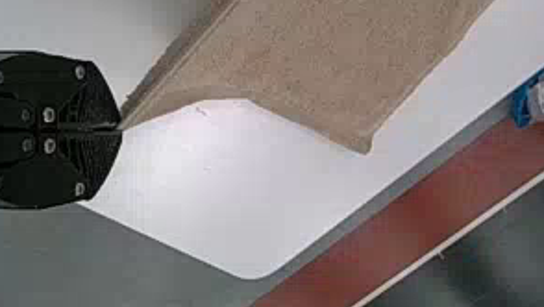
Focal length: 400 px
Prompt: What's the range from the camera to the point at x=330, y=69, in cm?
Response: 34.1 cm

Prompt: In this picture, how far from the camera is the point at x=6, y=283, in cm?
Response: 151.9 cm

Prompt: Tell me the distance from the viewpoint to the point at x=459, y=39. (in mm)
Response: 368 mm

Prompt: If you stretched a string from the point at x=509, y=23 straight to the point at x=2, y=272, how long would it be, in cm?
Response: 175.2 cm

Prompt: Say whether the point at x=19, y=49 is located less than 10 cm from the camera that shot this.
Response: no

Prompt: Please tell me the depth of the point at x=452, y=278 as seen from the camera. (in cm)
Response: 316.9 cm

